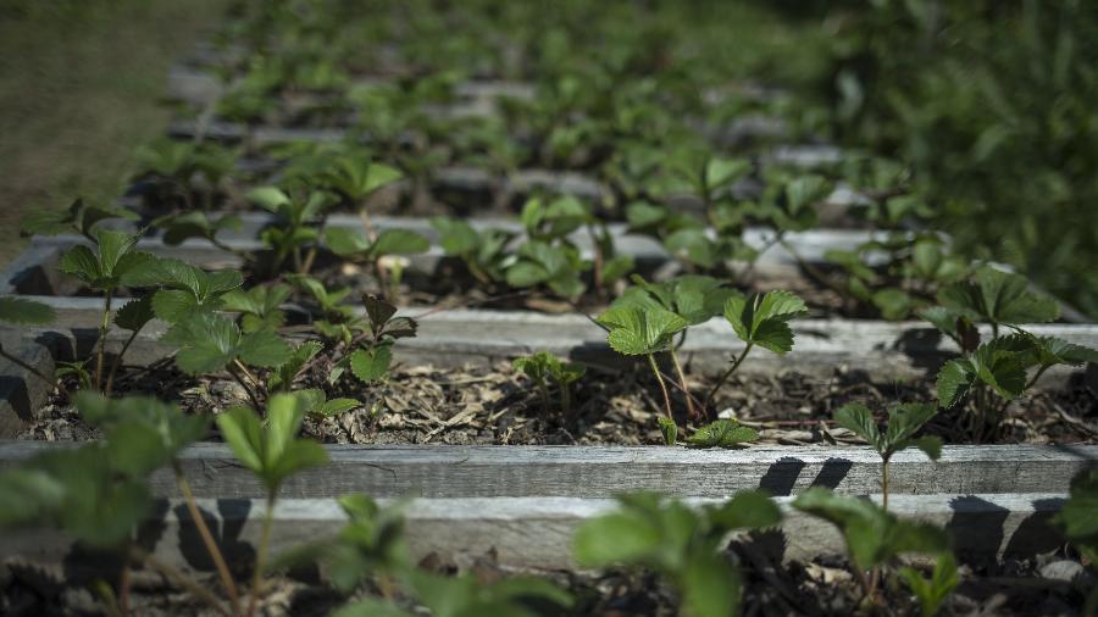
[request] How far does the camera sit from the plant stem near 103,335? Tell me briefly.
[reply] Roughly 84.1 cm from the viewpoint.
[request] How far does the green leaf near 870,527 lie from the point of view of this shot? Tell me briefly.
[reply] About 68.8 cm.
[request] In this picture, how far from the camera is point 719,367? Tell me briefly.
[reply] That's 98.6 cm.
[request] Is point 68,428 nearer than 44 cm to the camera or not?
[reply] Nope.
